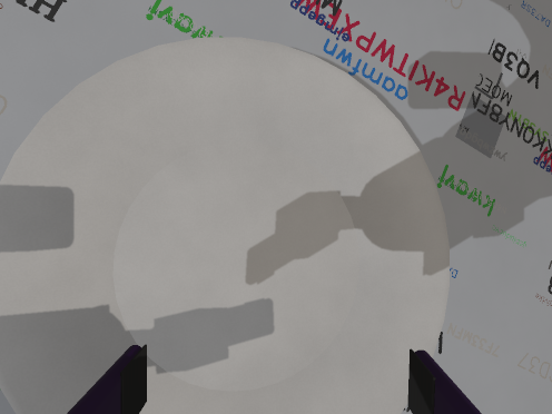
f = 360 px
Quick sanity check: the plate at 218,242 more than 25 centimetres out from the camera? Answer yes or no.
No
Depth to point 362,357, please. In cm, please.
19.4 centimetres
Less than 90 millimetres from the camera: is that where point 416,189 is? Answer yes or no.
No
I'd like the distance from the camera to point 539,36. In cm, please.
24.9 centimetres
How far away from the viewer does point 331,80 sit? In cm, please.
18.9 centimetres
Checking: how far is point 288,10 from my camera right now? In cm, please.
20.3 centimetres
